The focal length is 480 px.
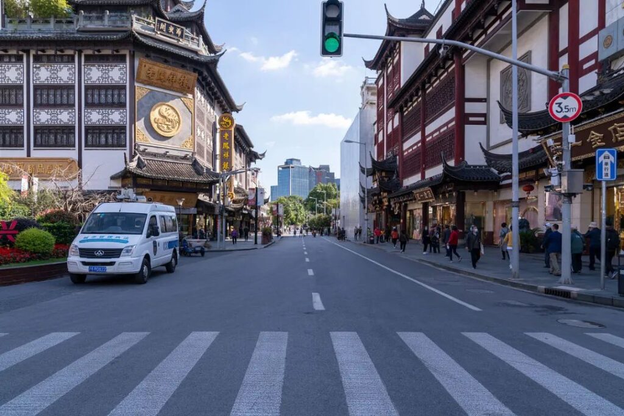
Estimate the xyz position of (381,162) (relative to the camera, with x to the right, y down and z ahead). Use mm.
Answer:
(7446, -4920, 51719)

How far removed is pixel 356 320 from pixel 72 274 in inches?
345

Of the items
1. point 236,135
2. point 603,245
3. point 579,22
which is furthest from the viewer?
point 236,135

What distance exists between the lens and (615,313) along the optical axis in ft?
31.3

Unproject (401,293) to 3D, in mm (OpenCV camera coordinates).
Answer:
(2182, 2086, 11664)

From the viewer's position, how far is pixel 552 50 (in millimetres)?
21656

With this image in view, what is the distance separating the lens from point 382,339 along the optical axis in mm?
6844

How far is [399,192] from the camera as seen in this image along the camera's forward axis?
44.6 m

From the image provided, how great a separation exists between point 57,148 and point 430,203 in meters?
30.5

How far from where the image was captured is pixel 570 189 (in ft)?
41.1

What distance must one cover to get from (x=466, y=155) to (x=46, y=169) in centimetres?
3219

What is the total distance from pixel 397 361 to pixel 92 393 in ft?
10.9

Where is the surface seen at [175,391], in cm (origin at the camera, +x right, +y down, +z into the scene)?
(-131, 177, 462)

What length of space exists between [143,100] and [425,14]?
2921 centimetres

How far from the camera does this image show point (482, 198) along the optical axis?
31312 mm

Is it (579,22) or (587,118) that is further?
(579,22)

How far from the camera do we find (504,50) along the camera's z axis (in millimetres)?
28016

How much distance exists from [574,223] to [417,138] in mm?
23498

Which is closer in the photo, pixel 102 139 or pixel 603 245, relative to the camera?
pixel 603 245

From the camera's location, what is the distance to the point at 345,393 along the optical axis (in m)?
4.61

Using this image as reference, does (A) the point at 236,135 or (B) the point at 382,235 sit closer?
(B) the point at 382,235

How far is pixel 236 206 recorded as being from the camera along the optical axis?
56.9 m

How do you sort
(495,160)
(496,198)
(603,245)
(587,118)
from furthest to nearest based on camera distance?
(496,198) → (495,160) → (587,118) → (603,245)
